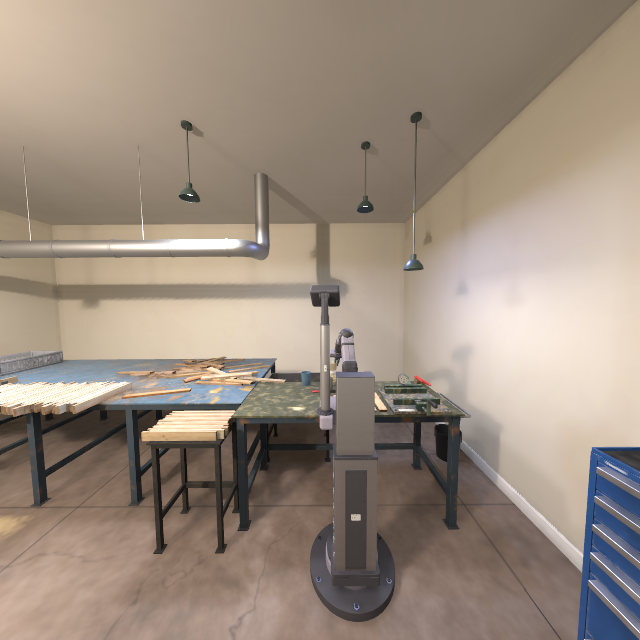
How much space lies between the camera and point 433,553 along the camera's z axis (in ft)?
4.576

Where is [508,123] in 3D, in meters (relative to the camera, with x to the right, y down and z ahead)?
(1.459, -1.521, 1.782)

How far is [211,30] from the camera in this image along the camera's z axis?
116.8 cm

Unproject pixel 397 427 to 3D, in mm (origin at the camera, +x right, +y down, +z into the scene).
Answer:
(952, 1321, 2827)

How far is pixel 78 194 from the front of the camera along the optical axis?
112.86 inches

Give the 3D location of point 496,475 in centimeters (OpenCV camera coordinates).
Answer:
(146.7, 129.3, 191.3)

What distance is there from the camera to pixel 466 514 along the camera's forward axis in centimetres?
165.2

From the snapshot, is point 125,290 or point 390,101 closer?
point 390,101

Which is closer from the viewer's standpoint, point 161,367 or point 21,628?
point 21,628

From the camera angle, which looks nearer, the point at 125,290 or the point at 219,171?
the point at 219,171

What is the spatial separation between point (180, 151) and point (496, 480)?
155.70 inches

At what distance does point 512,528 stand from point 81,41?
3.853 metres

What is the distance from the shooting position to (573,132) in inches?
52.42

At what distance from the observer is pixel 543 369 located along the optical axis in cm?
151.9

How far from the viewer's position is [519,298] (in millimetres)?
1698

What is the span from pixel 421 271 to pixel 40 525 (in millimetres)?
4367

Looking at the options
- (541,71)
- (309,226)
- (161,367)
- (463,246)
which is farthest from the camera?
(309,226)

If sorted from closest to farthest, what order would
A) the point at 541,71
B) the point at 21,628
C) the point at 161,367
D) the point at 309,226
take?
the point at 21,628 < the point at 541,71 < the point at 161,367 < the point at 309,226

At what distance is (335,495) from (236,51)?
2.412 m

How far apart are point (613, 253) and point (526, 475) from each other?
1531 millimetres

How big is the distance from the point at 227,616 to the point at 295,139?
3.082 metres

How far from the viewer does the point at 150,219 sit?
3.708 meters

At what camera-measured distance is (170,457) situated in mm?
2294
